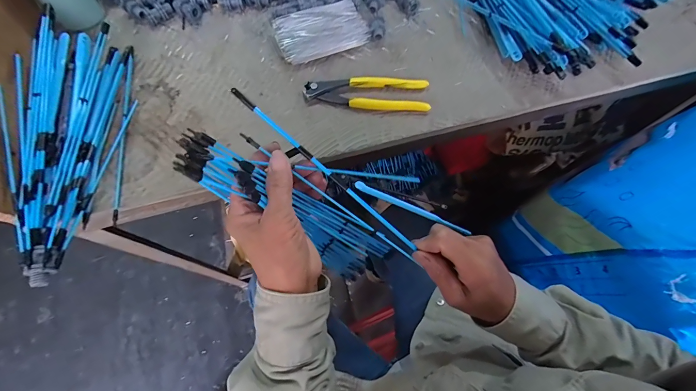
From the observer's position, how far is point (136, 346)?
0.94 m

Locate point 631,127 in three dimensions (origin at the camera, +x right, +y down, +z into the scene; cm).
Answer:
(63.2, -15.1, 67.7)

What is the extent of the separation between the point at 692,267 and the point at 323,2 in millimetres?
572

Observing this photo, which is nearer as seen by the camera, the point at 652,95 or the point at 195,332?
the point at 652,95

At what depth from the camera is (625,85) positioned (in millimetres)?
421

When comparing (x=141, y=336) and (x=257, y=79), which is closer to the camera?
(x=257, y=79)

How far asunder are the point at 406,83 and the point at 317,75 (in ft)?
0.40

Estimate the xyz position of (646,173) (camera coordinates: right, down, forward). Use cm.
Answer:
(45.3, -3.3, 46.1)

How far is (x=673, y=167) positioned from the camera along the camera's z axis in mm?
429

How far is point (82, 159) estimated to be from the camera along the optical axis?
34.6 centimetres

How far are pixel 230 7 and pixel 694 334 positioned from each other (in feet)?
2.41

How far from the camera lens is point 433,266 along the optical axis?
0.939ft

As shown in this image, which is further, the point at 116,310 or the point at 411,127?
the point at 116,310

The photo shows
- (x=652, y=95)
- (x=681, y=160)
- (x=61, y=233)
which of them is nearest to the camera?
(x=61, y=233)

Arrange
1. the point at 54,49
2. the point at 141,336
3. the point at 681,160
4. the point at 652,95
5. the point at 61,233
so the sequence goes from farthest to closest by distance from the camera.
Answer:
1. the point at 141,336
2. the point at 652,95
3. the point at 681,160
4. the point at 54,49
5. the point at 61,233

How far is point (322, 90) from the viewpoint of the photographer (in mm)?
404

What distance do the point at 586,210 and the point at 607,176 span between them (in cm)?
6.9

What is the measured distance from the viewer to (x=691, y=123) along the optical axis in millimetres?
469

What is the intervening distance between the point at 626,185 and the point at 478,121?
0.28 meters

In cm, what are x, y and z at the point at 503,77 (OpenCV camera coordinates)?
(21.8, -16.5, 42.7)

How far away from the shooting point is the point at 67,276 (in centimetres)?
100.7

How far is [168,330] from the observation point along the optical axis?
0.96 metres

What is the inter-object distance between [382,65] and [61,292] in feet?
4.07
